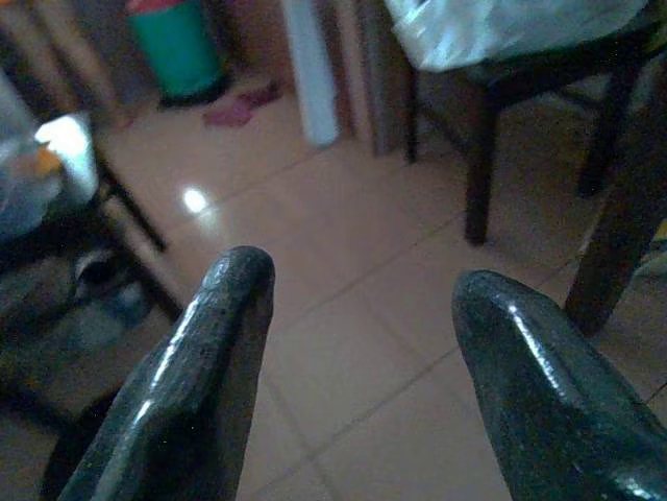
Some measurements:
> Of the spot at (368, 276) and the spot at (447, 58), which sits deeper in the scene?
the spot at (368, 276)
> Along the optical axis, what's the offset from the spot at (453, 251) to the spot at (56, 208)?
-32.6 cm
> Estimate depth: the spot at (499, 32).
74.4 cm
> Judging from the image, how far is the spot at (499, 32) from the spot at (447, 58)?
9.6 cm
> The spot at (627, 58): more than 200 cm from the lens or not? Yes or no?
no
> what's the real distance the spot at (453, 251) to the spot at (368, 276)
21.7 cm
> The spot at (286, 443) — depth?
80.8 cm
